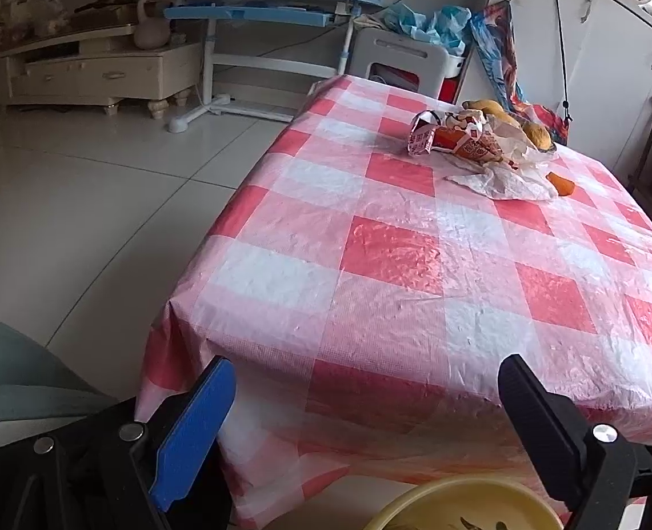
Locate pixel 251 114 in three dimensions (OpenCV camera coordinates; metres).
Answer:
(-0.339, -0.651, 1.420)

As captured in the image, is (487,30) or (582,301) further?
(487,30)

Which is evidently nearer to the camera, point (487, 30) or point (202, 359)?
point (202, 359)

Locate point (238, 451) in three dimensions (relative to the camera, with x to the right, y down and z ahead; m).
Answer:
(-0.056, 0.113, 0.189)

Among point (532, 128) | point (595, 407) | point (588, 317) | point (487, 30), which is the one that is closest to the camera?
point (595, 407)

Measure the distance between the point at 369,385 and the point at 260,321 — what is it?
5.2 centimetres

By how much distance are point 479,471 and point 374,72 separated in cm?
128.7

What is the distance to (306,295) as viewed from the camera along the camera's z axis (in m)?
0.161

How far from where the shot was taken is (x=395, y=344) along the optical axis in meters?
0.147

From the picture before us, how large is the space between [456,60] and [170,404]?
1.292m

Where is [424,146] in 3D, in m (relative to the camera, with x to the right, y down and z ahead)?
(0.083, -0.103, 0.282)

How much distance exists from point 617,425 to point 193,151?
1.286 metres

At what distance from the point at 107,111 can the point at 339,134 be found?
1.557 metres

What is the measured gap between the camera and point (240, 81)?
1.480 meters

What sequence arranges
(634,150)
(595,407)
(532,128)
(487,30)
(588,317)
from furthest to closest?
(634,150) > (487,30) > (532,128) > (588,317) > (595,407)

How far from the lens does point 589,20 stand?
77.5cm

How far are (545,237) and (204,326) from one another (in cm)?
25.6

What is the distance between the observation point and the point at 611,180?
420mm

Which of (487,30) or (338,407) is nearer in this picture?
(338,407)

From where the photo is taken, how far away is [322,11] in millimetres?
854

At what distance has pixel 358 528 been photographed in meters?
0.405

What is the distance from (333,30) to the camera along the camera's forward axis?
4.060 feet

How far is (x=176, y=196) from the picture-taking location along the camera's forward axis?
3.054 feet
